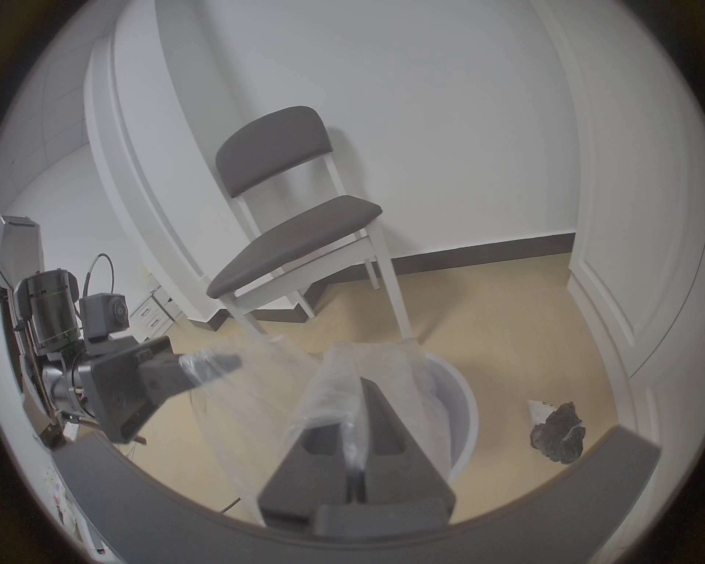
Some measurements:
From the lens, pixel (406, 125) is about 50.1 centimeters away.
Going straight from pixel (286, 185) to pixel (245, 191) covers 23.8 centimeters.
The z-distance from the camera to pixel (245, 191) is 56.8 centimeters.
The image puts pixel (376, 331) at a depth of 66.5 centimeters.
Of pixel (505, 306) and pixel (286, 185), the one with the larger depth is pixel (286, 185).
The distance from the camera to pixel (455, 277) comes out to 72.0 centimeters.
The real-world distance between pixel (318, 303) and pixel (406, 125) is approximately 83.9 centimeters.
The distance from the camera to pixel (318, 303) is 95.0 centimeters.
